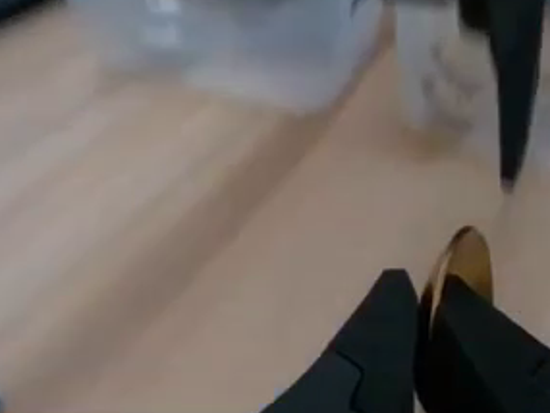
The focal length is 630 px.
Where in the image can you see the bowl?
(464, 257)

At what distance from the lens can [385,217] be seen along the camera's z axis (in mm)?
314

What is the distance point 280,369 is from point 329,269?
5.7 cm

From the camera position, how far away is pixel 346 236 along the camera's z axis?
0.999 feet

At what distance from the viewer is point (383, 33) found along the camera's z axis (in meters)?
0.458

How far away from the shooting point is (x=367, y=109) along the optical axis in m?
0.387

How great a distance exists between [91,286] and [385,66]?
0.799ft

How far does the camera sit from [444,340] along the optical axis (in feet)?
0.272

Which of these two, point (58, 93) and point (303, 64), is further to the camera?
point (58, 93)

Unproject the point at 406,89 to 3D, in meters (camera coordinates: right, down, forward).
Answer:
(0.077, -0.068, 0.359)

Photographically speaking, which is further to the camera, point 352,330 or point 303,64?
point 303,64

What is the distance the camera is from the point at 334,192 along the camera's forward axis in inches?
12.99

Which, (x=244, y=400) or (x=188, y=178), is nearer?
(x=244, y=400)

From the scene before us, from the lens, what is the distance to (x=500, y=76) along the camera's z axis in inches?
6.69

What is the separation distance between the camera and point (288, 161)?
352 mm

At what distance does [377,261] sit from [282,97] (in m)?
0.138

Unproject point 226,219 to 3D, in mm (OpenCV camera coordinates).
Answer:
(-23, 6, 319)

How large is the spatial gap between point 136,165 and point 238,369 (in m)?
0.147
